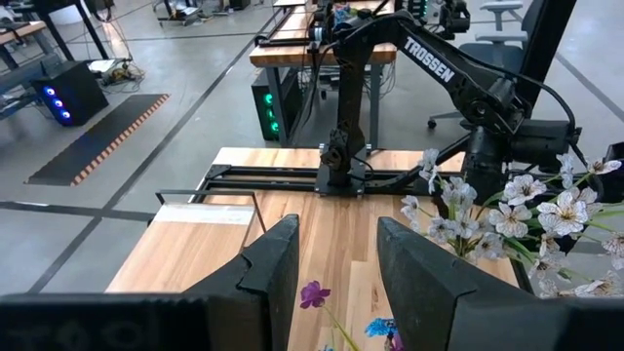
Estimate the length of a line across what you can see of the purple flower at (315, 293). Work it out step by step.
Real size ~ 2.8 cm
Endpoints: (315, 281), (315, 306)
Size in pixels = 306 - 281 = 25 px
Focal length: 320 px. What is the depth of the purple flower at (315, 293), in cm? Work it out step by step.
Depth = focal length * real size / size in pixels = 320 * 2.8 / 25 = 35.8 cm
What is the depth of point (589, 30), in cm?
366.3
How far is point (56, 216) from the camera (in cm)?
210.0
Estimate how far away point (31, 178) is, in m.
2.444
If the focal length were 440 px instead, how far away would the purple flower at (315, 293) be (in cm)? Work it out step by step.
Depth = focal length * real size / size in pixels = 440 * 2.8 / 25 = 49.3 cm
